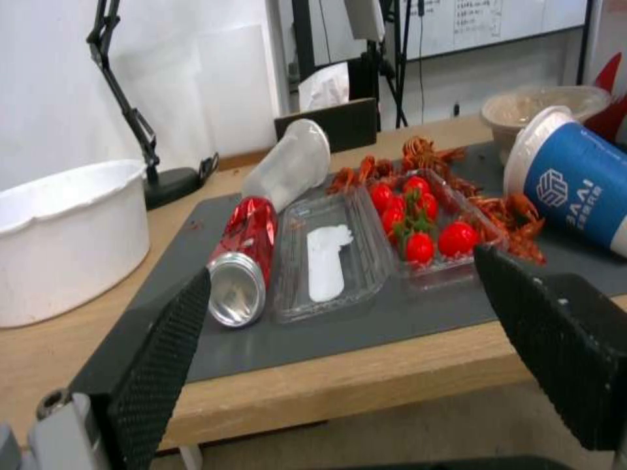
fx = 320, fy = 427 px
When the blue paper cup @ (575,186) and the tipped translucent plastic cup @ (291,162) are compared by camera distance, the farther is the tipped translucent plastic cup.
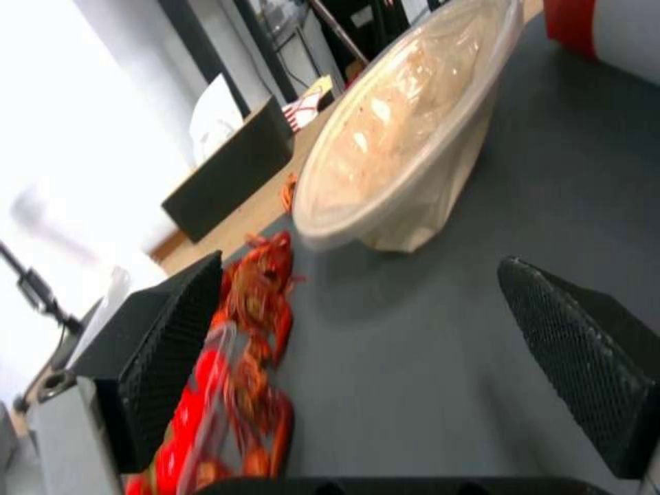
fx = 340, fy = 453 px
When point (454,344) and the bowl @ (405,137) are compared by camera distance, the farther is the bowl @ (405,137).
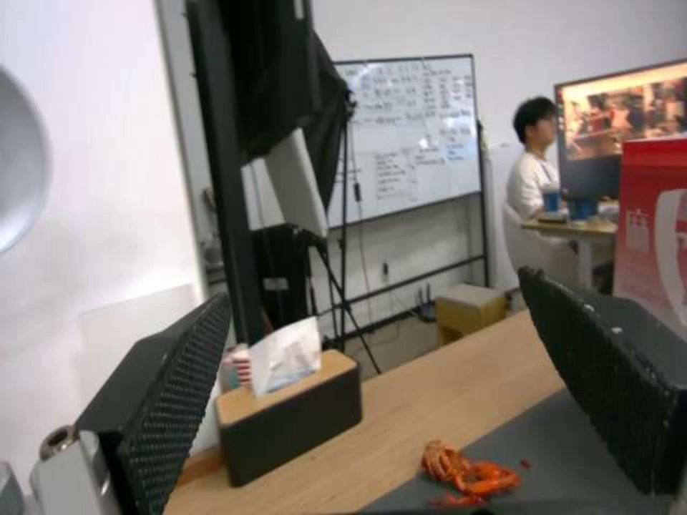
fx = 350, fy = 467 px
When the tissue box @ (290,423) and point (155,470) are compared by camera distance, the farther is the tissue box @ (290,423).
